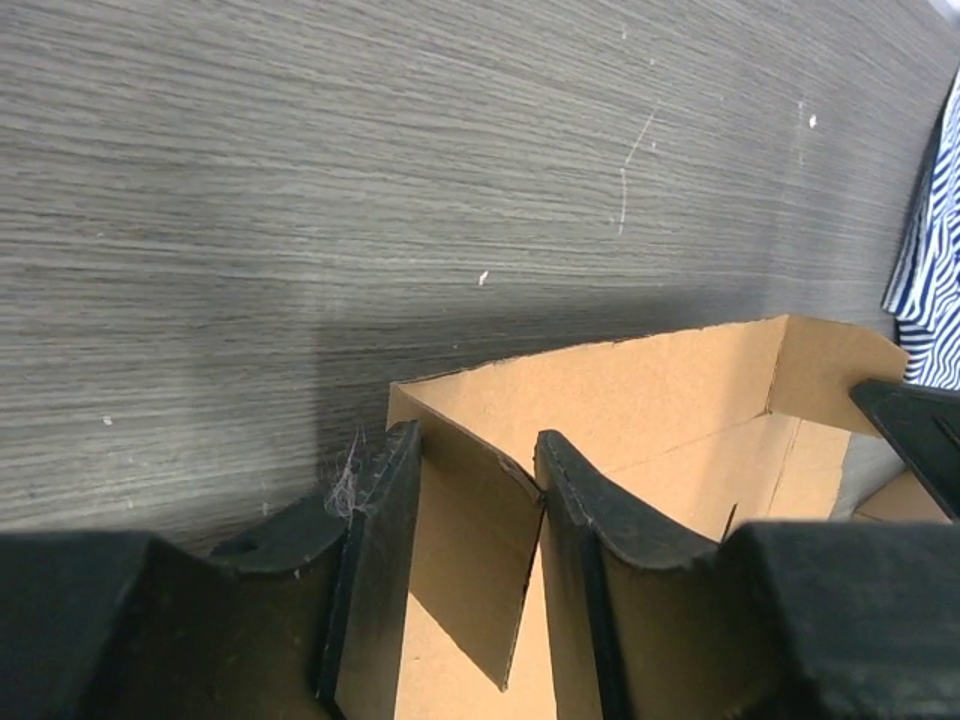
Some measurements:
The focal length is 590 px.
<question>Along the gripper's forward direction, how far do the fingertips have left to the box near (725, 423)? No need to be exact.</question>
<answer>0.09 meters.</answer>
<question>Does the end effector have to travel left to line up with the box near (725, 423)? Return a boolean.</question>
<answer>False</answer>
